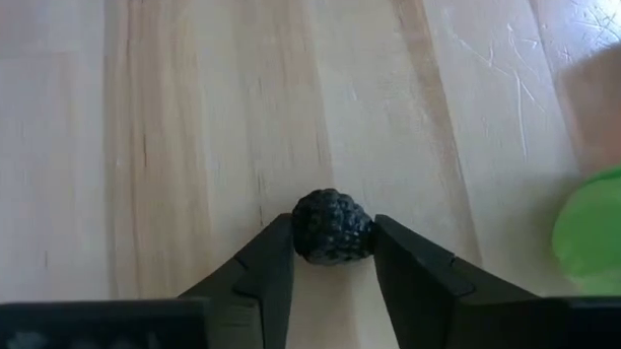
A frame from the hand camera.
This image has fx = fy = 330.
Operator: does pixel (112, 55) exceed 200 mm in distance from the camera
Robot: No.
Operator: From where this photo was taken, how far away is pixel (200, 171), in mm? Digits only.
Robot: 115
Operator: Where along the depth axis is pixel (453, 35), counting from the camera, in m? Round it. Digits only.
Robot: 0.13
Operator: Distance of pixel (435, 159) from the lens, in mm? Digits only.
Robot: 118
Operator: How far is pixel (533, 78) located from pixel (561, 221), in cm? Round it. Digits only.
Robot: 6
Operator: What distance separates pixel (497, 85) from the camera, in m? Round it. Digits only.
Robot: 0.12
